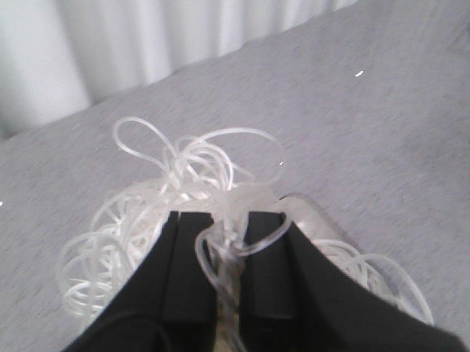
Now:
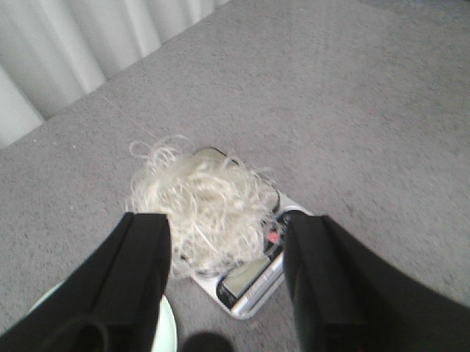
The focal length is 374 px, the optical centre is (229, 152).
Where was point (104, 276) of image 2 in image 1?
on the gripper
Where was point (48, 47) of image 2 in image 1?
[123, 23]
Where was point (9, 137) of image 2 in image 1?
[48, 118]
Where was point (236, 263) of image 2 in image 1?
out of view
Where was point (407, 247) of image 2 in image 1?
out of view
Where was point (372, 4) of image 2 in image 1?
out of view
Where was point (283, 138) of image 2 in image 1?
[392, 205]
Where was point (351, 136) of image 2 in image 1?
out of view
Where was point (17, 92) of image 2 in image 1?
[74, 68]
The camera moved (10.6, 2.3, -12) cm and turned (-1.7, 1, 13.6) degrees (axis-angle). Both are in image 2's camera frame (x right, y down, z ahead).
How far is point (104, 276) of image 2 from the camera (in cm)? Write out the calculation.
Same point in image 1: it moves with the camera, so can't triangulate
Estimated depth: about 8.3 cm
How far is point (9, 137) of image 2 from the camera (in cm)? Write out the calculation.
Same point in image 1: (48, 118)
Lens distortion: small
Corrected for the turn = (48, 118) rotated by (1.7, -1, -13.6) degrees = (35, 151)
Parallax in x = 35 - 9 = 26 px
Pixels from centre = 35 - 229 = -194 px
Depth = (focal length * move right - pixels from centre * move ahead) / parallax = (374 * 10.6 - (-194) * (-12)) / 26 = (3964.4 - 2328) / 26 = 1636.4 / 26 = 62.9 cm
